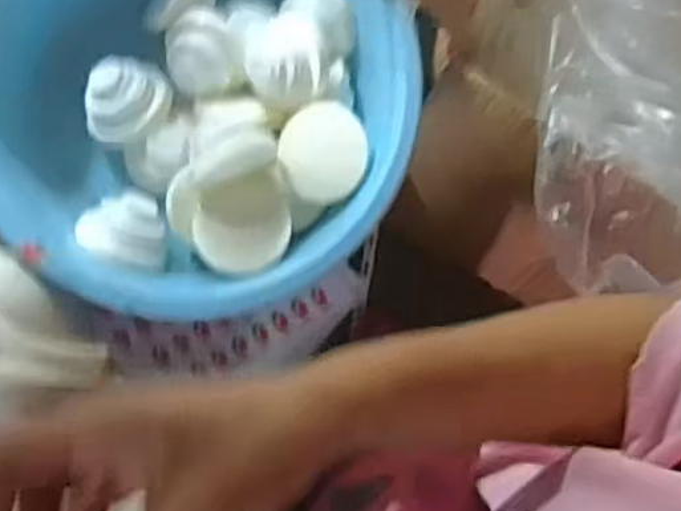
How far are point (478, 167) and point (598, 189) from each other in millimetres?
112

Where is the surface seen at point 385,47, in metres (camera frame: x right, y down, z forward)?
(0.037, -0.175, 0.675)

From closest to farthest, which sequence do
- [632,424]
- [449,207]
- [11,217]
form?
[632,424] → [11,217] → [449,207]

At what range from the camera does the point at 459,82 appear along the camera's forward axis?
75.3 centimetres

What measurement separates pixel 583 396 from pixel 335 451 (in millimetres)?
123

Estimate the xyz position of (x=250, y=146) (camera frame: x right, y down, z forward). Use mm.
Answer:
(-77, -92, 676)

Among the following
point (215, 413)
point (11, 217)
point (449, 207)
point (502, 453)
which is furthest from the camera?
point (449, 207)

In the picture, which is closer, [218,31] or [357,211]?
[357,211]

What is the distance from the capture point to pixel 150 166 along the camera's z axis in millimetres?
722

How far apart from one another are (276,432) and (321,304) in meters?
0.48

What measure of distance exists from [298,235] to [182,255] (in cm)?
11.1

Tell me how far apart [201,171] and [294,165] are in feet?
0.28

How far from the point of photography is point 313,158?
687 millimetres

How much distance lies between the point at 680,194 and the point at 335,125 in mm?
326

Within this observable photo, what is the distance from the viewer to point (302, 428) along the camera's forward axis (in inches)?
11.81

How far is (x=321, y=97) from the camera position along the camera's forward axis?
2.304 ft

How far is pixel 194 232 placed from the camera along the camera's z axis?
2.215 ft

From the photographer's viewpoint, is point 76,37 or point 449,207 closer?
point 76,37

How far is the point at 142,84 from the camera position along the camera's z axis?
2.297 feet

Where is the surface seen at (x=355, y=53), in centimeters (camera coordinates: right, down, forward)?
(1.3, -18.3, 72.6)

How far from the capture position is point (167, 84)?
71.3 cm

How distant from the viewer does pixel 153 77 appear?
2.322 ft
